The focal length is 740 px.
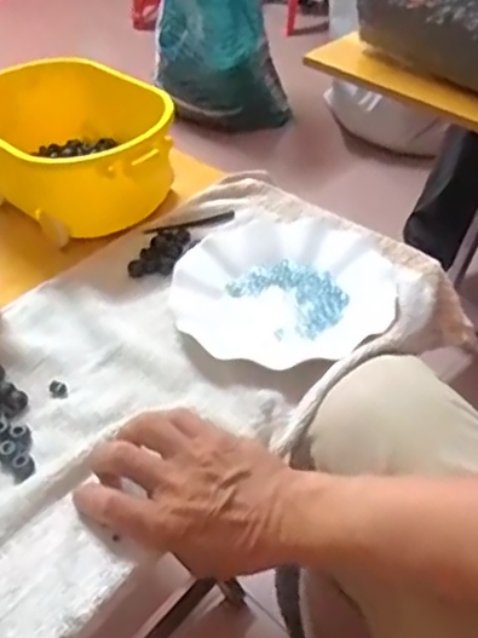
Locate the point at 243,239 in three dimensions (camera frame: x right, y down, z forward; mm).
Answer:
(5, -75, 694)

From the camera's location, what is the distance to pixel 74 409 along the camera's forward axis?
0.56 m

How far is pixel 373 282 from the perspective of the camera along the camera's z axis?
2.046 feet

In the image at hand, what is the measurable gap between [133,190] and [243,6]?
1.06 meters

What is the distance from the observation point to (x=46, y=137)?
2.655 ft

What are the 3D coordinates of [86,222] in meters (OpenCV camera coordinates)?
(-0.142, -0.090, 0.687)

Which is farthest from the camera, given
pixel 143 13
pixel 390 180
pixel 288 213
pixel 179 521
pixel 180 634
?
pixel 143 13

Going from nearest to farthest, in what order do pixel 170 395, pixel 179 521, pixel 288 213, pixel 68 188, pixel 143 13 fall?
pixel 179 521 → pixel 170 395 → pixel 68 188 → pixel 288 213 → pixel 143 13

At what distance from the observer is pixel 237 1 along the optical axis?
1.54 m

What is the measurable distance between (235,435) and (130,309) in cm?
16.3

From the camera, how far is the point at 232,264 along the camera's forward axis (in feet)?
2.23

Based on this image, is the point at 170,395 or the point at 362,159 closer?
the point at 170,395

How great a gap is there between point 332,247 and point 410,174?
101.2 cm

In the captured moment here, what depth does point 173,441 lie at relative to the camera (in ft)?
1.64

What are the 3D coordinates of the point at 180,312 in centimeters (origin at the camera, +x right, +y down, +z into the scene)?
(-4.7, -0.5, 60.7)

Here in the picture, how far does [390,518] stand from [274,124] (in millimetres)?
1527

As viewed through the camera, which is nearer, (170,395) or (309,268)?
(170,395)

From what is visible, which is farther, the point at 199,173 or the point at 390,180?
the point at 390,180

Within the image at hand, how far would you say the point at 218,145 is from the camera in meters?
1.84

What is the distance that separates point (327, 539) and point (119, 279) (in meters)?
0.32

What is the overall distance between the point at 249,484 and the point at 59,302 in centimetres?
26.0

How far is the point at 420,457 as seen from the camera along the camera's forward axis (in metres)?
0.49

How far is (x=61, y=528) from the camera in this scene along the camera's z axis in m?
0.49
